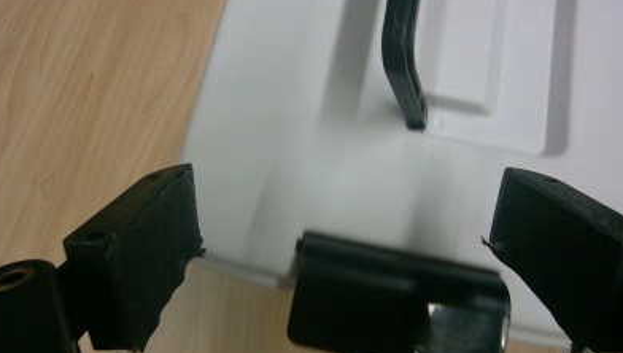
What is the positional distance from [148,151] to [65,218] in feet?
0.271

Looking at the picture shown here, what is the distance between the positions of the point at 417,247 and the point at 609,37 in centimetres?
11.8

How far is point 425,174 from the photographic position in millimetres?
126

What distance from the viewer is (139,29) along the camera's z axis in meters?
0.307

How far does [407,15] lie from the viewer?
9.2cm

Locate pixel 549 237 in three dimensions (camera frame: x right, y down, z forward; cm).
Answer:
(5.3, 1.4, 7.6)

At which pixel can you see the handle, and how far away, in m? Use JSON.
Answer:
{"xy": [404, 59], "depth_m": 0.094}

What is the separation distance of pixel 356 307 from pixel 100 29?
0.335 m

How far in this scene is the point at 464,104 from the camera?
0.431 feet

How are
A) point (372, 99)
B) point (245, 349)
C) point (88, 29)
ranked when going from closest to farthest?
point (372, 99) → point (245, 349) → point (88, 29)

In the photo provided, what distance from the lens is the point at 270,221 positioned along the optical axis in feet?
0.410

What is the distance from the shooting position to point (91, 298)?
0.063 meters

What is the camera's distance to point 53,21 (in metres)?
0.311

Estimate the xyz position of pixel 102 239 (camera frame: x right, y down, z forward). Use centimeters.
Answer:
(-3.7, 1.1, 6.1)

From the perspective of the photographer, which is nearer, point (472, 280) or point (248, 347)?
point (472, 280)

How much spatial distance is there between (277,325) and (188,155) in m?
0.170

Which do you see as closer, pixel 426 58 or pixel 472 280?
pixel 472 280

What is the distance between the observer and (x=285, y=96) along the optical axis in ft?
0.441
